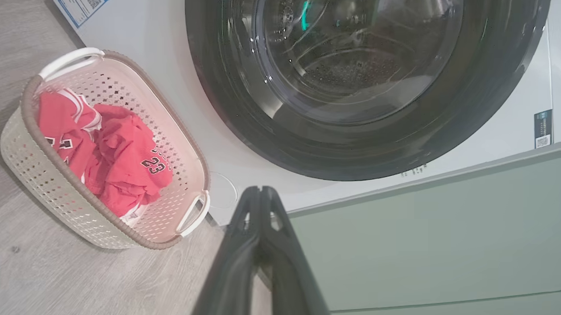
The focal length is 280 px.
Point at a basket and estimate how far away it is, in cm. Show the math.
Location: (102, 75)
Edge pixels: (44, 205), (171, 109)
Apparent size = sqrt((171 - 44)^2 + (205 - 109)^2) = 159 px
Real size ≈ 26.0 cm
Distance = focal length * real size / apparent size = 280 * 26.0 / 159 = 45.8 cm
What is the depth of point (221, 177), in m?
0.651
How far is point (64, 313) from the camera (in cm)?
41.8
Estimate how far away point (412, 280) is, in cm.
73.5
